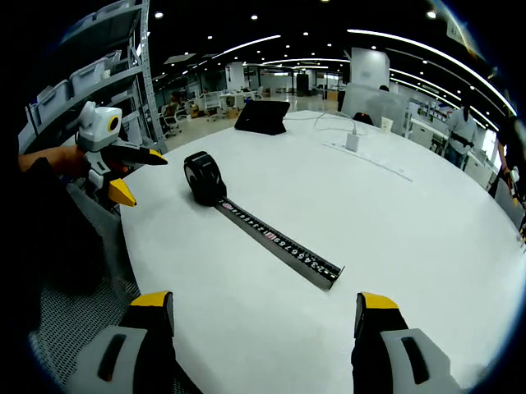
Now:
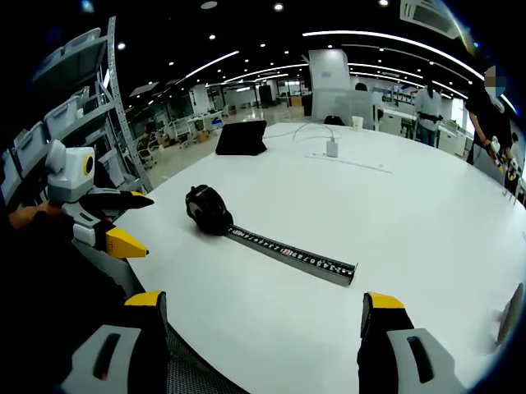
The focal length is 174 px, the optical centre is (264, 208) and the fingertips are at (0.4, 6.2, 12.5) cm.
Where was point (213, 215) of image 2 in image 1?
[205, 183]
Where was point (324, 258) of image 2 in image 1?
[308, 252]
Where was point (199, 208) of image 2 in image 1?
[193, 175]
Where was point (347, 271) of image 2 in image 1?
[330, 273]
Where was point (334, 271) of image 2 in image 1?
[316, 269]
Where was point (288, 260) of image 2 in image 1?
[269, 245]
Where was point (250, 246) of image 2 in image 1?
[235, 222]
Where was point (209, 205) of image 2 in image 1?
[203, 172]
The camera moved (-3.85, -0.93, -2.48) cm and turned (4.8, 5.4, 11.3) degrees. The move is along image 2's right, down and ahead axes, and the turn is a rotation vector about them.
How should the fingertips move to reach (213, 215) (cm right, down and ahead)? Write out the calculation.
Match in image 1: (205, 183)
Lens distortion: small
Without the rotation = (205, 183) rotated by (-4.8, -5.4, -11.3) degrees = (184, 211)
Shift in x = 184 - 213 = -29 px
Pixels from centre = 184 - 264 = -80 px
Depth = (focal length × move right - pixels from centre × move ahead) / shift = (174 × (-3.85) - (-80) × (-2.48)) / (-29) = (-669.9 - 198.4) / (-29) = -868.3 / (-29) = 29.9 cm
Right of the camera ≈ -9.1 cm
Down from the camera ≈ 1.2 cm
From the fingertips = (right, down, depth) - fingertips = (-9.1, 1.2, 29.9) - (0.4, 6.2, 12.5) = (-9.5, -5.0, 17.4) cm
Would closing now pinch that exact spot? no
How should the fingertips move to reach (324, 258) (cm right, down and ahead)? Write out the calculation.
Match in image 1: (308, 252)
Lens distortion: too large to triangulate
Depth ≈ 22.8 cm
Right of the camera ≈ 8.3 cm
Down from the camera ≈ 7.1 cm
From the fingertips = (right, down, depth) - fingertips = (8.3, 7.1, 22.8) - (0.4, 6.2, 12.5) = (7.9, 0.9, 10.3) cm
Would closing now pinch that exact spot? no
